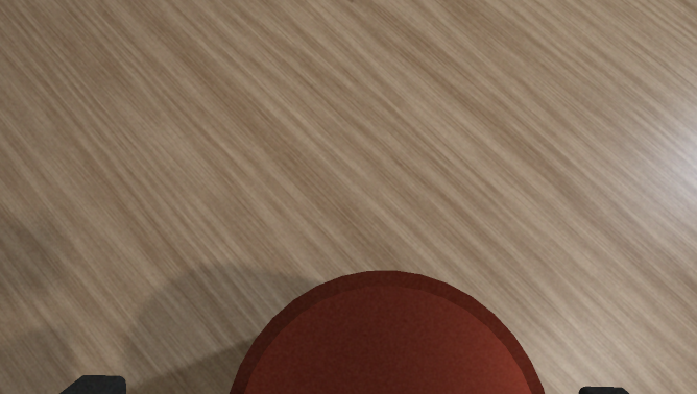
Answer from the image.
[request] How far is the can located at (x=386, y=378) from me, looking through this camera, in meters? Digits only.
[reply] 0.101
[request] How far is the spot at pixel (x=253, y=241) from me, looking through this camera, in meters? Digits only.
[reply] 0.222
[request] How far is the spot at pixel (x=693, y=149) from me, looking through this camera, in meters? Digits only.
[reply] 0.226
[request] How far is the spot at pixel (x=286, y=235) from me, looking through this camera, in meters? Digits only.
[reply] 0.222
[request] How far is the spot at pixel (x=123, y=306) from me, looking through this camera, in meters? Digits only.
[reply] 0.216
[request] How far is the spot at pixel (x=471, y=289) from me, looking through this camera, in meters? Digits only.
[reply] 0.212
